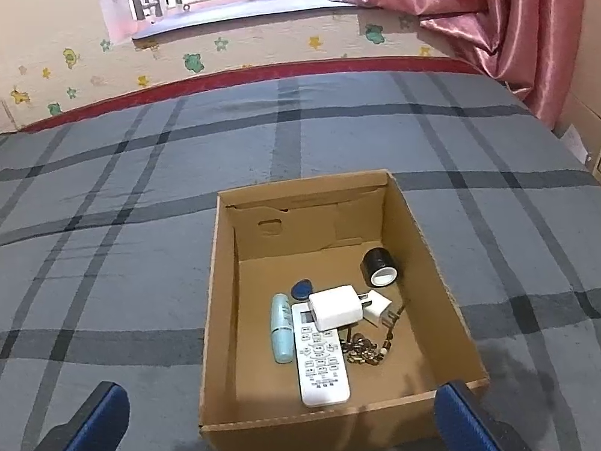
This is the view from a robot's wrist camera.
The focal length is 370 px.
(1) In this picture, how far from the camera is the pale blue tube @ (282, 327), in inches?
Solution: It's about 16 inches away.
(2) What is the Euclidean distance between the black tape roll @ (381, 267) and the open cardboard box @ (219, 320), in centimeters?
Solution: 21 centimeters
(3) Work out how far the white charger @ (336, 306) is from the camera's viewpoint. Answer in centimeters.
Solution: The depth is 39 centimeters.
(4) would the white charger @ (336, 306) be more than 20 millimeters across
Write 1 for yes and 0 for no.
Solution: 1
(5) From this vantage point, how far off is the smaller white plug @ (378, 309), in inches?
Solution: Roughly 16 inches from the viewpoint.
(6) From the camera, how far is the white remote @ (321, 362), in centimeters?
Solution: Estimated at 37 centimeters.
